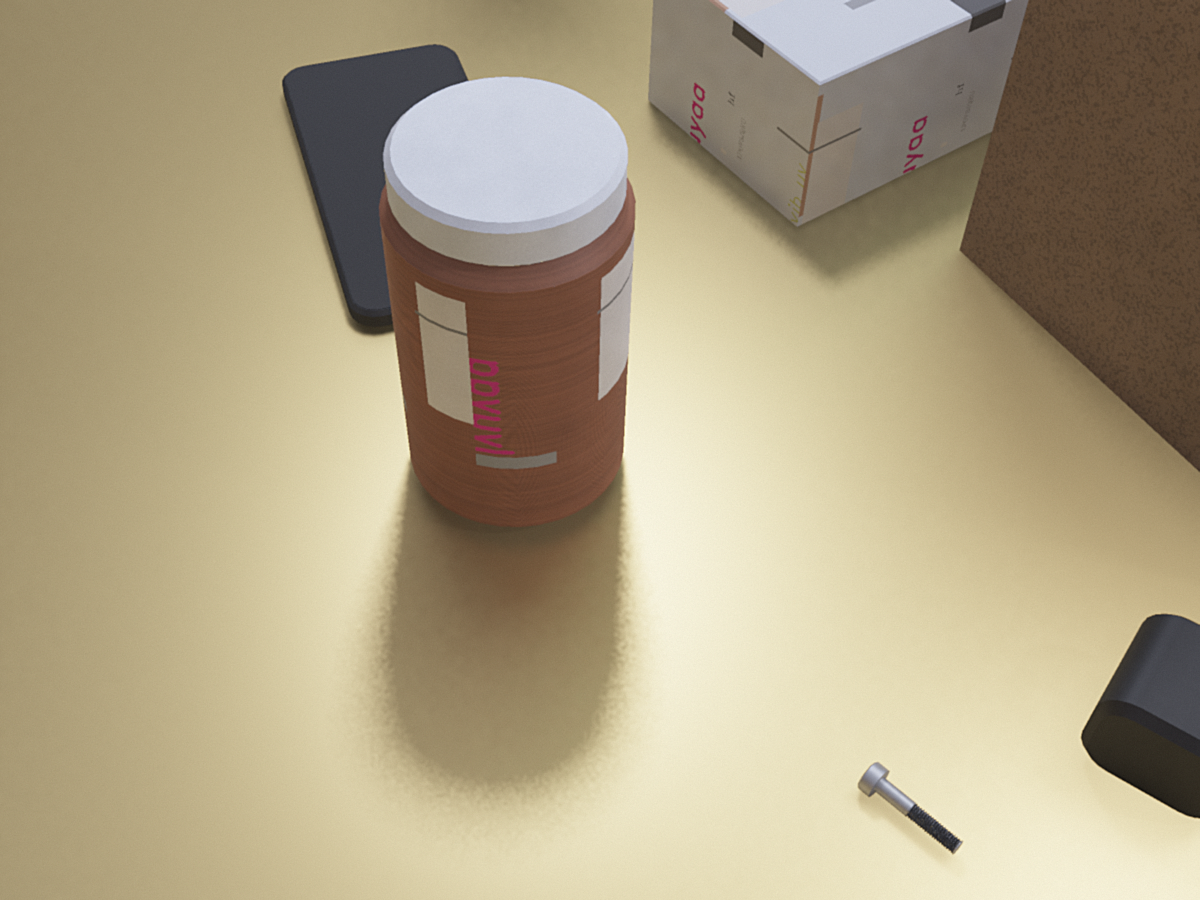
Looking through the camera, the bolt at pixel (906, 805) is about 401 millimetres away.
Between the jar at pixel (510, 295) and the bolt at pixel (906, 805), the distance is 177 millimetres.
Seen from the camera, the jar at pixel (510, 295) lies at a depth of 384 millimetres.
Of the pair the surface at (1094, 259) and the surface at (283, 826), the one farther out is the surface at (1094, 259).
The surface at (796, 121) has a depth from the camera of 535 millimetres.
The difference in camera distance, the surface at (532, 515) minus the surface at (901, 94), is -90 millimetres.
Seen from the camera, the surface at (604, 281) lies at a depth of 397 millimetres.
